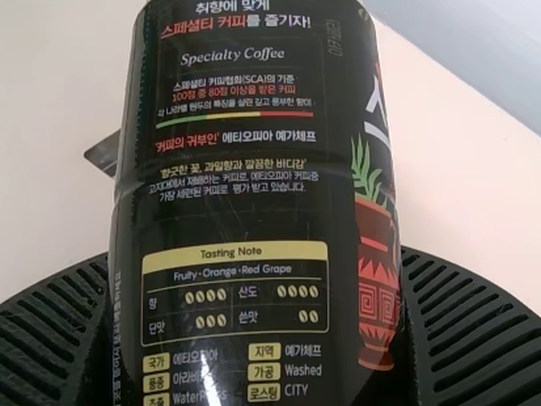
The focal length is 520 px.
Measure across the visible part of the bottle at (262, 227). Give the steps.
True span ≈ 5.5 cm
Opposite edges: (111, 227), (397, 227)
Span in pixels = 397 - 111 = 286 px
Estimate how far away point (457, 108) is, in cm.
34.5
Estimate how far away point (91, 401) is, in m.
0.085
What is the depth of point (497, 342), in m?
0.086
